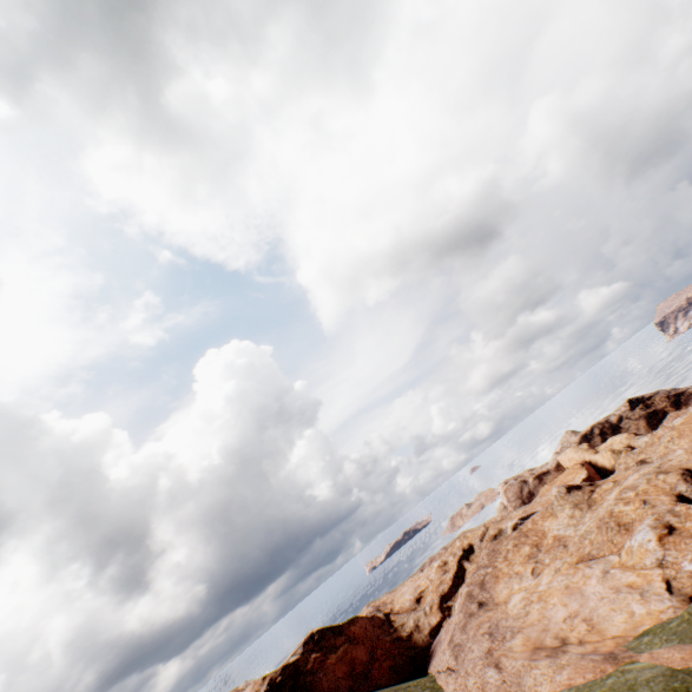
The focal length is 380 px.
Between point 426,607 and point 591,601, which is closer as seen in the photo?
point 591,601

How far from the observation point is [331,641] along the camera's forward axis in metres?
41.3

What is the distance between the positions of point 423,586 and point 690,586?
47.9m

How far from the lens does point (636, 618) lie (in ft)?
67.7

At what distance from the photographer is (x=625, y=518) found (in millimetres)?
29008

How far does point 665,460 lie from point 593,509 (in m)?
8.99

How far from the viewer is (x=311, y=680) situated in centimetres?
3652

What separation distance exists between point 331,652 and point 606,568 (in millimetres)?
29886

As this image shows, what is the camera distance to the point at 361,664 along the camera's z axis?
40225 millimetres

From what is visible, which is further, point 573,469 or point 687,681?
point 573,469

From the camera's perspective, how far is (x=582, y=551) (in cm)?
3277

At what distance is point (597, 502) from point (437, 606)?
80.4ft

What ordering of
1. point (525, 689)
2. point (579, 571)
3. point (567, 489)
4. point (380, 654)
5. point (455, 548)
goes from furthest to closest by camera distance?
point (455, 548) → point (567, 489) → point (380, 654) → point (579, 571) → point (525, 689)

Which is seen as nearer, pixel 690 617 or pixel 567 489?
pixel 690 617

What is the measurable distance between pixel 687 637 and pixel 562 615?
9.64 metres

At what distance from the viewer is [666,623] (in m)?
19.0

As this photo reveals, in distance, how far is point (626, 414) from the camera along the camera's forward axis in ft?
263

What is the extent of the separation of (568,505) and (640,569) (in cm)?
2278

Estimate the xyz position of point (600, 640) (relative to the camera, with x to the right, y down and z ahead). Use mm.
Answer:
(14028, 16298, 21005)

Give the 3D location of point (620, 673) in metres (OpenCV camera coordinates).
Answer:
(11.61, 13.90, 16.12)

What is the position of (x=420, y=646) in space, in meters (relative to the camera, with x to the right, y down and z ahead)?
(8.62, 35.14, 43.89)

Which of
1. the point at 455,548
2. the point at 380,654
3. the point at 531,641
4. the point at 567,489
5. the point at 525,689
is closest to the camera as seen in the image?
the point at 525,689

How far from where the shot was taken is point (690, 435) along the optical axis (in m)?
36.7
